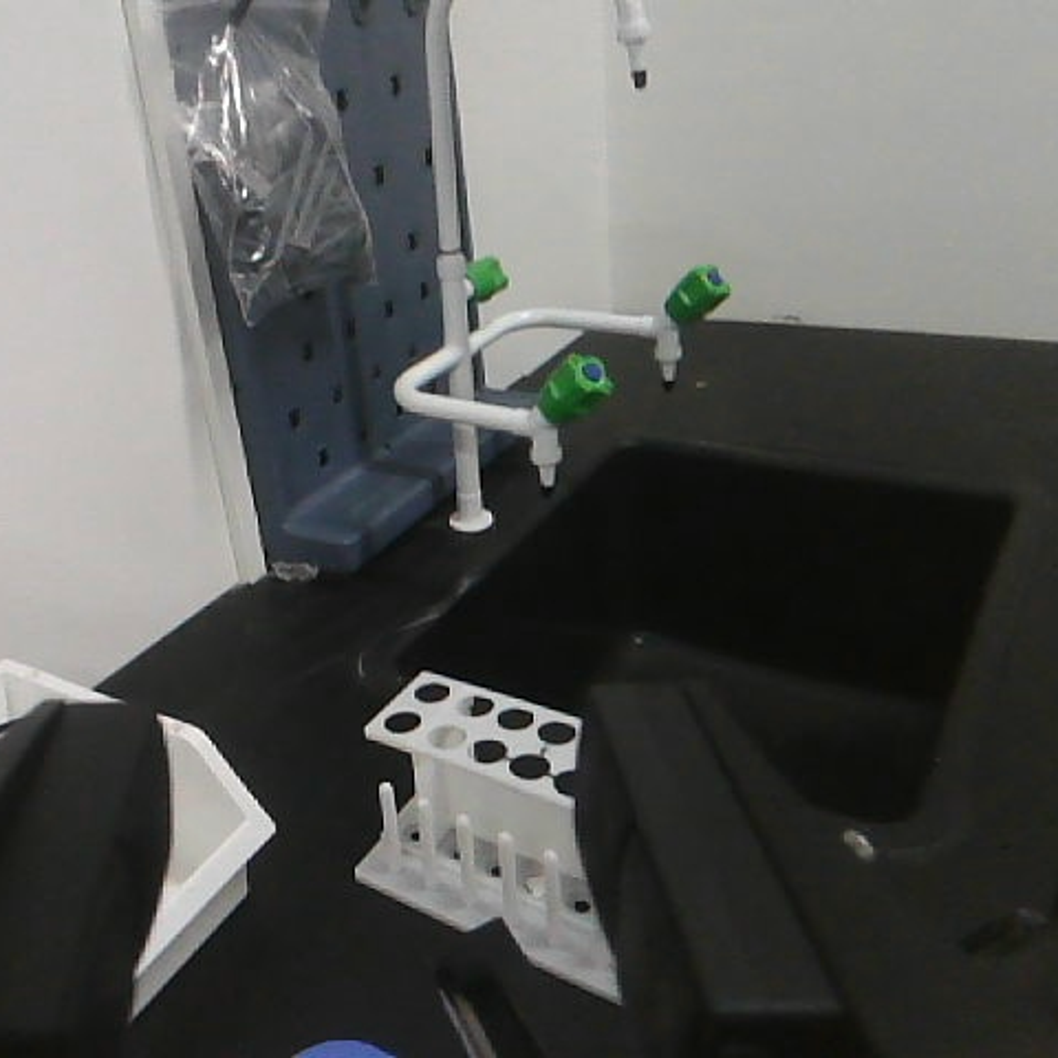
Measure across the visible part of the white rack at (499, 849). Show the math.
Actual size: about 14.1 cm
Edge pixels: (461, 929), (564, 714)
Size in pixels = sqrt((564 - 461)^2 + (929 - 714)^2) = 238 px
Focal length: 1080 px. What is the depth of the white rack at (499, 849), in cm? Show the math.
Distance = focal length * actual size / size in pixels = 1080 * 14.1 / 238 = 64.0 cm
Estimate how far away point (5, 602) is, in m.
0.841
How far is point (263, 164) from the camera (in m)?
0.895
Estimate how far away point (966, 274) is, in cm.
140.1
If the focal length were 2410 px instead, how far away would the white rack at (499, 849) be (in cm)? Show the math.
Distance = focal length * actual size / size in pixels = 2410 * 14.1 / 238 = 142.8 cm
